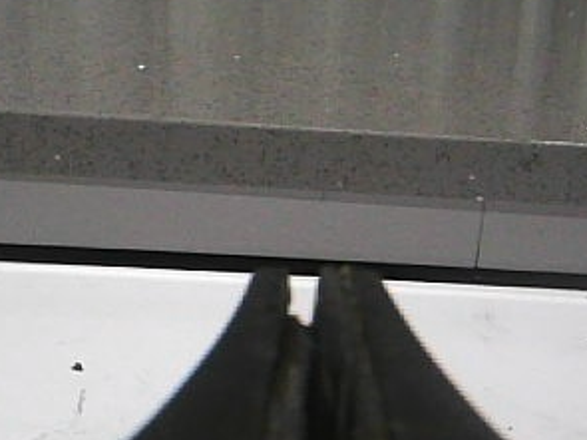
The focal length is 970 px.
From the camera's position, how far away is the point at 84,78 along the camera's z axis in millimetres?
637

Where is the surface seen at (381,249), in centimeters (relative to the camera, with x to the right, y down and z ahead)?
(5.5, 1.8, 61.2)

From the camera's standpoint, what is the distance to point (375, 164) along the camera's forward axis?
0.581m

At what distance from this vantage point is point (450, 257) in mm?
614

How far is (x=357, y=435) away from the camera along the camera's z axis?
89mm

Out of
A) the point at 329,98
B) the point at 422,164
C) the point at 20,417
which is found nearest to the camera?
the point at 20,417

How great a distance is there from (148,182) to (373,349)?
0.501 meters

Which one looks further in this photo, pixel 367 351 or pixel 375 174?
pixel 375 174

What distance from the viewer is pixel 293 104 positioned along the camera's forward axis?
61.4 cm

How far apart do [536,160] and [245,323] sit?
1.618 feet

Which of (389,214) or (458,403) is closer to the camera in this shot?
(458,403)

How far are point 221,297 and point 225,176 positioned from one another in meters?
0.072

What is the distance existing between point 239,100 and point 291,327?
514mm

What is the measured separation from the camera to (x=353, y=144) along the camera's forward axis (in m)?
0.576

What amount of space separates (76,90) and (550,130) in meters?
0.297

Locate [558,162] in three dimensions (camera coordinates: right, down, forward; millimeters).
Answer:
(158, -34, 577)

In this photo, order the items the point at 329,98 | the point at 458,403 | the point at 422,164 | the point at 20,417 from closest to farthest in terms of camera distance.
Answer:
1. the point at 458,403
2. the point at 20,417
3. the point at 422,164
4. the point at 329,98

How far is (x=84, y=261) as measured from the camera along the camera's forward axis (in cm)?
61.4

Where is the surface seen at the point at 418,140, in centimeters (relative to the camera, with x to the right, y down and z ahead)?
(7.4, -4.7, 57.3)

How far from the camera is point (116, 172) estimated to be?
0.589m

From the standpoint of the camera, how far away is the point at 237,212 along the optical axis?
60.0 cm

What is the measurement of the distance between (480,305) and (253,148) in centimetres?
16.4
